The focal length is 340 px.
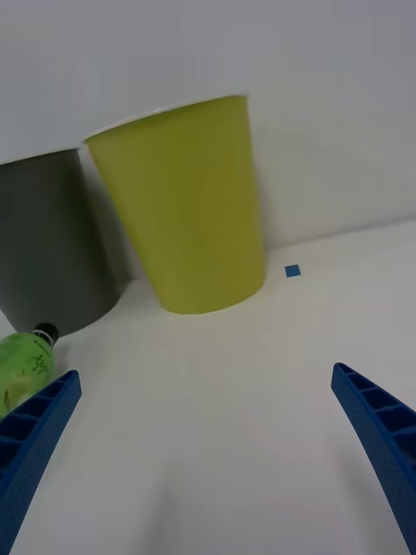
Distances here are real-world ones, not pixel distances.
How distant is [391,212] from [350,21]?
0.892 feet

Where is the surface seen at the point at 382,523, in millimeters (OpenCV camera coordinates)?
(89, 124, 170)

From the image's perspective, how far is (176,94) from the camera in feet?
1.566

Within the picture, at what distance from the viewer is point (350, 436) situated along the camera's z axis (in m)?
0.218

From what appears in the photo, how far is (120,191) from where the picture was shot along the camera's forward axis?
1.227 ft

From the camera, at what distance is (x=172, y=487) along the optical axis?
217 millimetres

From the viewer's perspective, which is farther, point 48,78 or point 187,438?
point 48,78

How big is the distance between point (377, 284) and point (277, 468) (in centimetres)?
25.3

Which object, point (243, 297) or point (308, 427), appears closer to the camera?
point (308, 427)

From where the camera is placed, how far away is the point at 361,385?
13.2cm

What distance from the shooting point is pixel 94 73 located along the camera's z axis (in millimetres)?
474

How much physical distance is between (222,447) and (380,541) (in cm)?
10.3

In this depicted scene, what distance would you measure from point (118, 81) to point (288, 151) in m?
0.263

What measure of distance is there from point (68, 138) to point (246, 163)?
296 mm

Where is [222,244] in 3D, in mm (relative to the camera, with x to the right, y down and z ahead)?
(18, -39, 390)

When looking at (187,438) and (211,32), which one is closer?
(187,438)

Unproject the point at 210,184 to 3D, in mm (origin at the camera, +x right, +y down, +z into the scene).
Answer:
(4, -99, 358)

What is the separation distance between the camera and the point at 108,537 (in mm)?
198

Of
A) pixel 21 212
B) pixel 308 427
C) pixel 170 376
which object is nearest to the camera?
pixel 308 427

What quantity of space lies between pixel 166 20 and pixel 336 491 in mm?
539

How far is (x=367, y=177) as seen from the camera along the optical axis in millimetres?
515

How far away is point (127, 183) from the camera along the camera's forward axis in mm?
359

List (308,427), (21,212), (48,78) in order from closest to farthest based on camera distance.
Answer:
1. (308,427)
2. (21,212)
3. (48,78)
